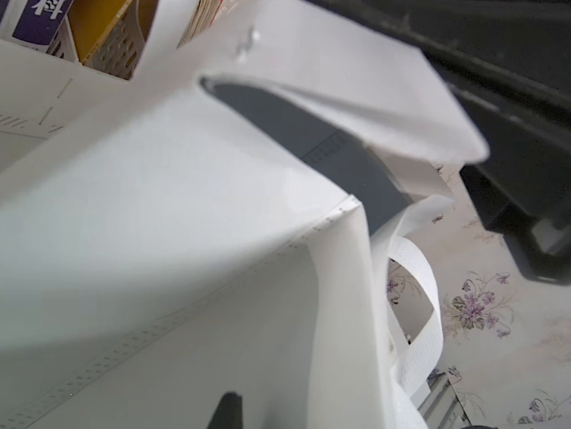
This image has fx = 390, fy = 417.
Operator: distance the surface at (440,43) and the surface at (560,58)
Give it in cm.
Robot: 2.1 cm
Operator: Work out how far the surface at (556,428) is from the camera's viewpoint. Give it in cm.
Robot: 40.9 cm
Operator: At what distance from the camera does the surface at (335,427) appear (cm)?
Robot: 7.5 cm
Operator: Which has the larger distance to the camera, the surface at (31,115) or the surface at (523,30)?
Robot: The surface at (31,115)
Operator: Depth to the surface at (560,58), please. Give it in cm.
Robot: 7.1 cm
